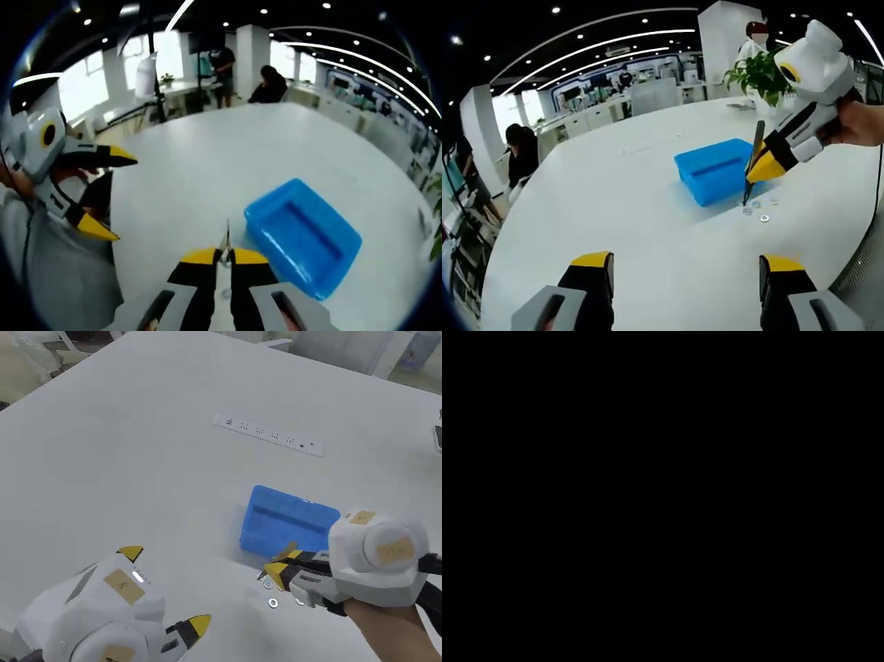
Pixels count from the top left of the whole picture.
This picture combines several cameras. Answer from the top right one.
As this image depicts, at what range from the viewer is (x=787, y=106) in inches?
30.94

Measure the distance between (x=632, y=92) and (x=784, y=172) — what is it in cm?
164.7

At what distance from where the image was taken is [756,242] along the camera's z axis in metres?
0.202

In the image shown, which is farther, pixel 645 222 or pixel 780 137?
pixel 645 222

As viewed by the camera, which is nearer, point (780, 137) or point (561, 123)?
point (780, 137)

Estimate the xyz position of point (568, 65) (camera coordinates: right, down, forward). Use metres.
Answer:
(-3.066, -3.096, 4.140)

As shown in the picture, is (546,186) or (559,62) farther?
(559,62)

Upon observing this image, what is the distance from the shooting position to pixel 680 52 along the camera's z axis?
4.526m

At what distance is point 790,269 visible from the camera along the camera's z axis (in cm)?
6.4

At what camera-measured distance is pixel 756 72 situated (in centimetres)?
57.0

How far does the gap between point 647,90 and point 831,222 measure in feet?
5.607

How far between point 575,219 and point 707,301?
0.306m

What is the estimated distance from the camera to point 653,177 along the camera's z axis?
41.2 cm

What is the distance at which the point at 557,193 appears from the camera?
44.8 centimetres

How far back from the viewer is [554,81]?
4.363m

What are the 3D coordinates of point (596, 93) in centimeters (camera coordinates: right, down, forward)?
(-210.5, -218.8, 472.1)

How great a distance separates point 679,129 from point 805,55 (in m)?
0.593
